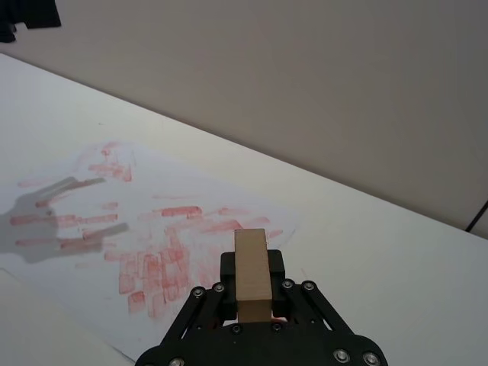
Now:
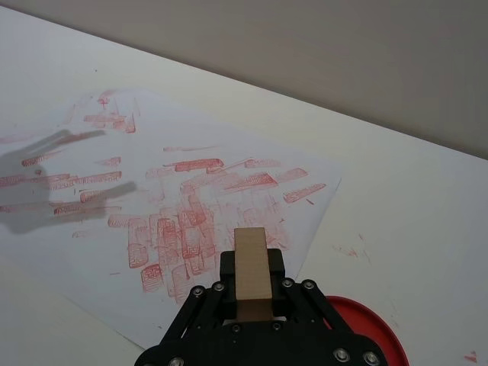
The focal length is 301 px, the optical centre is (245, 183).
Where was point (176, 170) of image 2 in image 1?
[162, 215]
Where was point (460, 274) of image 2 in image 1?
[382, 306]
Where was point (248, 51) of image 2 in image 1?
[230, 115]
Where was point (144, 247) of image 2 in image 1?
[132, 277]
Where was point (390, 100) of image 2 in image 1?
[343, 161]
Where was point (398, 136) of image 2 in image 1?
[349, 191]
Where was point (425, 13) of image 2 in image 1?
[365, 98]
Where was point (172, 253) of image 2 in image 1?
[154, 283]
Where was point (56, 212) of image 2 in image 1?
[62, 246]
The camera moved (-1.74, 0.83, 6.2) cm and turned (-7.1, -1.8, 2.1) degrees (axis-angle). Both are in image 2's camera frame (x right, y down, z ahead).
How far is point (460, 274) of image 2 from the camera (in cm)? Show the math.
In image 1: (382, 306)
Lens distortion: small
With the camera's turn undone = (382, 306) rotated by (7.1, 1.8, -2.1) degrees = (391, 261)
Disparity in x = 391 − 460 = -69 px
Pixels from centre = 391 − 245 = 146 px
Depth = (focal length × move right − pixels from centre × move ahead) ÷ disparity = (301 × (-1.74) − 146 × 6.2) ÷ (-69) = (-523.74 − 905.2) ÷ (-69) = -1428.94 ÷ (-69) = 20.7 cm
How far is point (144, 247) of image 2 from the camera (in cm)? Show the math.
In image 1: (132, 277)
Lens distortion: small
With the camera's turn undone = (132, 277) rotated by (7.1, 1.8, -2.1) degrees = (149, 240)
Disparity in y = 240 − 247 = -7 px, too small to triangulate
Depth by eye ≈ 19.9 cm
